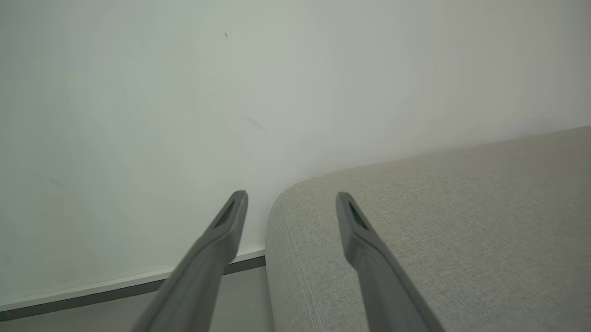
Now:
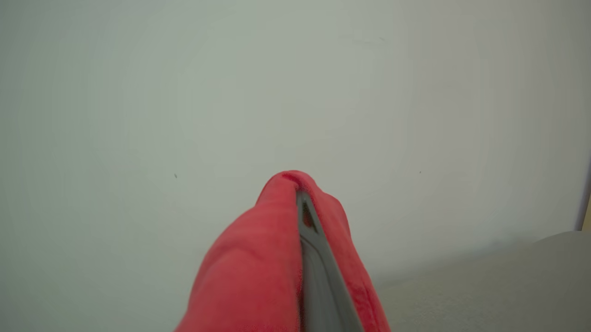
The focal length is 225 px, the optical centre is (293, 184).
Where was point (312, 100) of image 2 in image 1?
out of view
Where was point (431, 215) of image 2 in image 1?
[451, 99]
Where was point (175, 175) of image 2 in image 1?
[207, 34]
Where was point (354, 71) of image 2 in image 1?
out of view
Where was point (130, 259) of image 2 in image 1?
[169, 126]
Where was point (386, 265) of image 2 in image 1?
[402, 148]
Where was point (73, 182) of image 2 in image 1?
[105, 40]
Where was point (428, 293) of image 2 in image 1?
[446, 152]
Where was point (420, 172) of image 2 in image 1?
[448, 50]
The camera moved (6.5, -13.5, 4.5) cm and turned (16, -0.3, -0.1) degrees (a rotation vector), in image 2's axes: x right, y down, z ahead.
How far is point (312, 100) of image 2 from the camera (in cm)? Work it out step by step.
In image 1: out of view, so can't triangulate
Estimated depth ≈ 44.4 cm
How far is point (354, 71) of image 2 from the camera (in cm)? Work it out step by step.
In image 1: out of view, so can't triangulate
Estimated depth ≈ 45.0 cm
